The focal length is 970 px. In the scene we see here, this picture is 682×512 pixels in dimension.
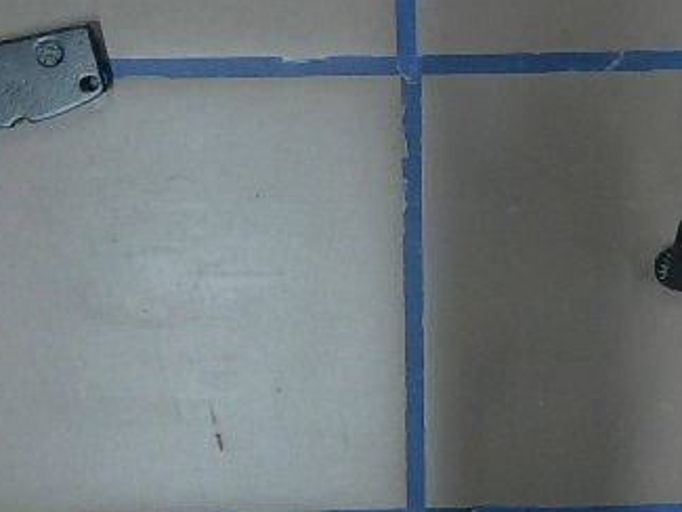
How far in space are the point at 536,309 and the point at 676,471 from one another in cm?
11.7

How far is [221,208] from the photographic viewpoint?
501 mm

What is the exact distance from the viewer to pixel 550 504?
522mm

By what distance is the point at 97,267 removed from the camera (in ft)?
1.673

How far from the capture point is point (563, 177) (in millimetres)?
489

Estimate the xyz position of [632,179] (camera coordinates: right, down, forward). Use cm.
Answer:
(14.9, -3.9, 48.7)

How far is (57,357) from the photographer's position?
52.0 centimetres

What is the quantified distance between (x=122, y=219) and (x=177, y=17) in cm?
10.6

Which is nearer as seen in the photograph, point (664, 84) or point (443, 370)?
point (664, 84)

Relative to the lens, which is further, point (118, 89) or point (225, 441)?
point (225, 441)

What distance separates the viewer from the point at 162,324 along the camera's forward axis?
1.685 ft

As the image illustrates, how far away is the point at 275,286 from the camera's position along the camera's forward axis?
1.664 feet

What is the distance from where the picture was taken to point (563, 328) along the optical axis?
504 mm

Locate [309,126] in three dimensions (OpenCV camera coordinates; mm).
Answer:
(-16, -65, 491)

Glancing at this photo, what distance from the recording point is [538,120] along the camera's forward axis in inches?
19.06

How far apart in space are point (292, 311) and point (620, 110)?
0.197 metres

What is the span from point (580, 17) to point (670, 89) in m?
0.059

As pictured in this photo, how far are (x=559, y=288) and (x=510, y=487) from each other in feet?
0.364

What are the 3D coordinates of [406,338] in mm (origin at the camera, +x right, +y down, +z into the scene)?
(34, 43, 509)

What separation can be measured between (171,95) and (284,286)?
0.369 ft
